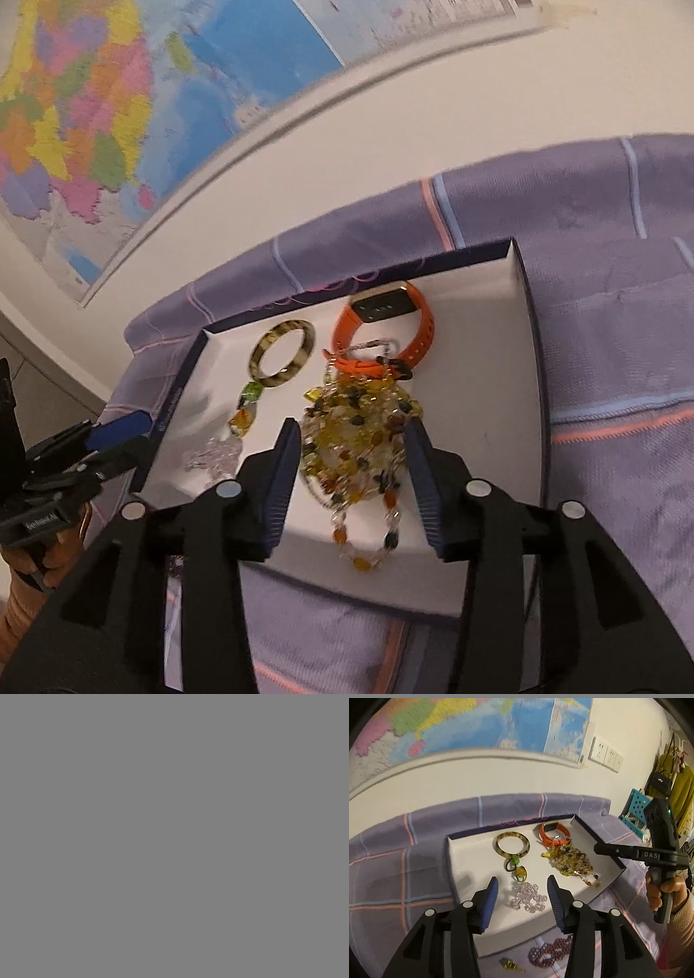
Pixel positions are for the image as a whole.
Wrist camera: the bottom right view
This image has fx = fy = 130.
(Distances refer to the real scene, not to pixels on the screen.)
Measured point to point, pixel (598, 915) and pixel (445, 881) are 19.4cm apart.
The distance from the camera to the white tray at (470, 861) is 20.3cm.
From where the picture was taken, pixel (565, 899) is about 8.3cm away.
